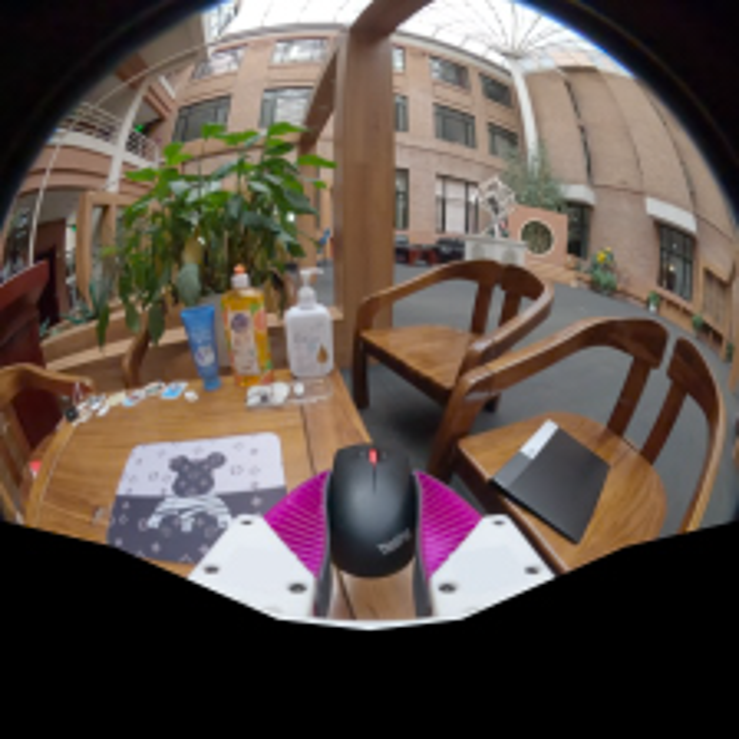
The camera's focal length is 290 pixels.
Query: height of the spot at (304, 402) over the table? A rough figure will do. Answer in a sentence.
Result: It's 0 mm up.
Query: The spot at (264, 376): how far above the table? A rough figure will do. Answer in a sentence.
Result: Its height is 18 mm.
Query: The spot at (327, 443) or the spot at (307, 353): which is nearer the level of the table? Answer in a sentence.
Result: It's the spot at (327, 443).
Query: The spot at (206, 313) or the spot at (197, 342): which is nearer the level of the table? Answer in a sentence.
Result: The spot at (197, 342) is lower.
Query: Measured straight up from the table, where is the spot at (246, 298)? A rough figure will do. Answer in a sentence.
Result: Its height is 166 mm.
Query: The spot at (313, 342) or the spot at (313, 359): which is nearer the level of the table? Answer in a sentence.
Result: It's the spot at (313, 359).
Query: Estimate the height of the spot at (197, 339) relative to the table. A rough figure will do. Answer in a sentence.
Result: Its height is 103 mm.
